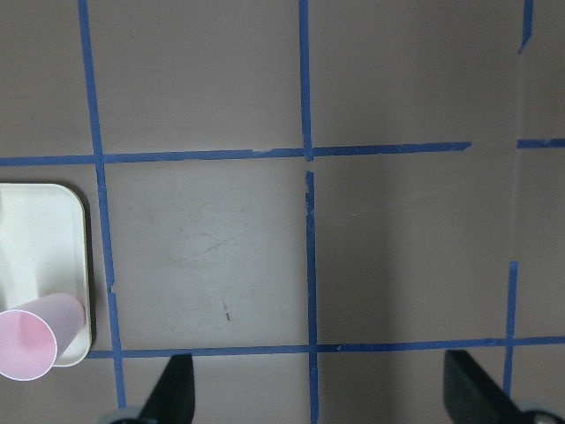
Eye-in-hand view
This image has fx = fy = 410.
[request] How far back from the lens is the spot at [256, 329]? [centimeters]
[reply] 50.4cm
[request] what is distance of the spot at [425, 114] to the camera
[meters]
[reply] 0.464m
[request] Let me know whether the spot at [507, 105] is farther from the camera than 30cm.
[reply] yes
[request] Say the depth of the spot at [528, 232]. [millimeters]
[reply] 484mm
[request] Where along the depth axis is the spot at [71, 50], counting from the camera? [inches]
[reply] 17.9in
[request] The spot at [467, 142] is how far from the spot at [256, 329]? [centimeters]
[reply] 33.3cm
